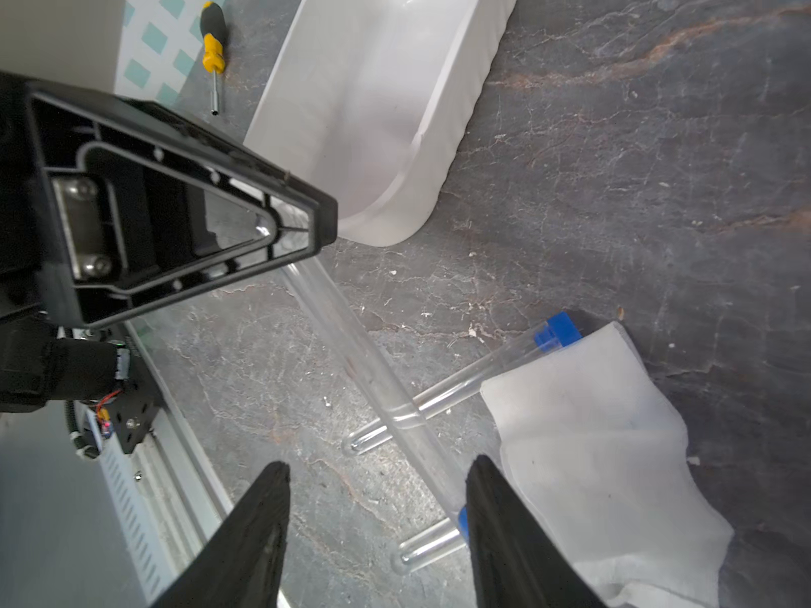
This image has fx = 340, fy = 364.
Prompt: need to line the fingers up with the white woven cloth at (589,447), which way, left or right?
Response: right

Prompt: How much more forward travel do the fingers need to be level with the white woven cloth at (589,447)? No need to be exact. Spell it out.
Response: six centimetres

